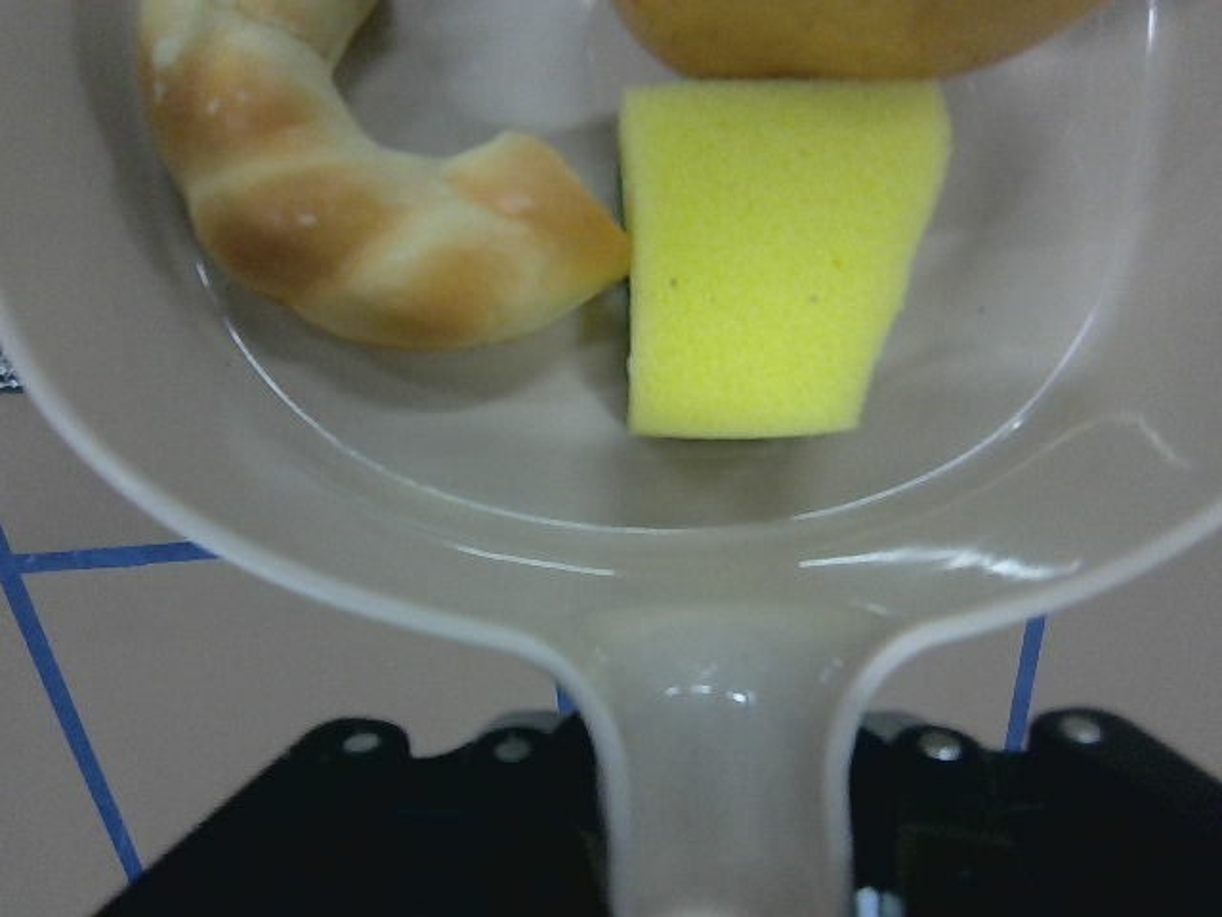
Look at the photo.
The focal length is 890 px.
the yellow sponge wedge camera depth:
15.5 cm
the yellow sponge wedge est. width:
5.0 cm
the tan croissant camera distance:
14.8 cm
